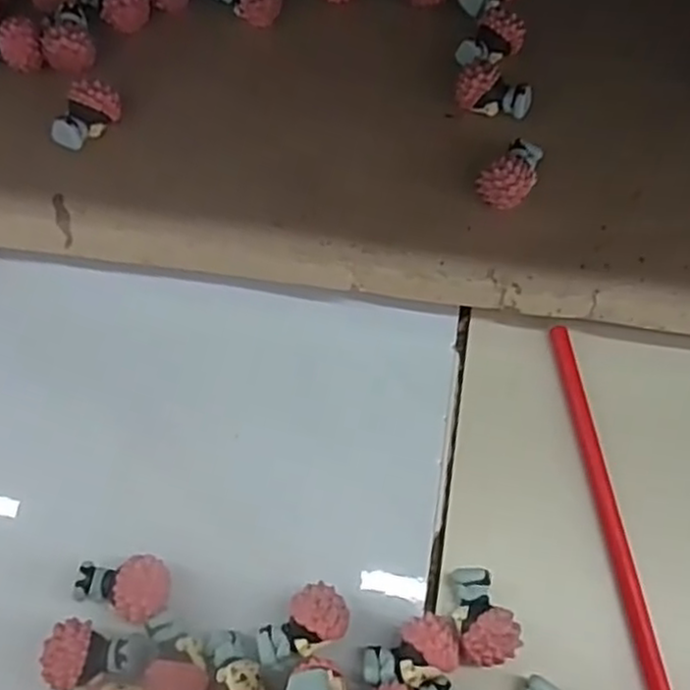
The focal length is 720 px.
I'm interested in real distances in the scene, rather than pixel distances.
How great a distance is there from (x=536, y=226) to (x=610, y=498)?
103 mm

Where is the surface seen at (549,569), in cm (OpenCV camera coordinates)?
(6.8, 7.5, 23.8)

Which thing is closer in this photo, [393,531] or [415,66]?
[393,531]

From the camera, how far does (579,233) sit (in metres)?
0.270

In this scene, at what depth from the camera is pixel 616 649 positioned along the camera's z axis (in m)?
0.229

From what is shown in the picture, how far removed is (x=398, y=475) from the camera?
0.255m

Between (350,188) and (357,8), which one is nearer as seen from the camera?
(350,188)

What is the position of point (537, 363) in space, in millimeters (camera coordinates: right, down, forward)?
(71, 7, 265)

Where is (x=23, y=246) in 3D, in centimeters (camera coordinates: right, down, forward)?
(-12.3, -3.7, 27.6)

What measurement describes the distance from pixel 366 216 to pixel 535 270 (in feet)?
0.218

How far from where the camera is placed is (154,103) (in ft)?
0.972

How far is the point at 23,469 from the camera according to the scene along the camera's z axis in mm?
248

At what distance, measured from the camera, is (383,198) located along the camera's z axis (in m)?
0.279

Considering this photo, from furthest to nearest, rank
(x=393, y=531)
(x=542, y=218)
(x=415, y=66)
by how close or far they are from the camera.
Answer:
(x=415, y=66) > (x=542, y=218) > (x=393, y=531)

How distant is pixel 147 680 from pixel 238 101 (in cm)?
21.8

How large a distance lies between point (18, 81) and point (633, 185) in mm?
250

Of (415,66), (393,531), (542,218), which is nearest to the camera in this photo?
(393,531)

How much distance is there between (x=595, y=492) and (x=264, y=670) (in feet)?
0.409

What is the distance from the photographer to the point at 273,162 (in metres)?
0.284

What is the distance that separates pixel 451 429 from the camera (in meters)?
0.259

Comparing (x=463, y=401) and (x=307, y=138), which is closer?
(x=463, y=401)

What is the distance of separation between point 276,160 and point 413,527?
0.150 meters

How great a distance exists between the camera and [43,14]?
1.002 ft
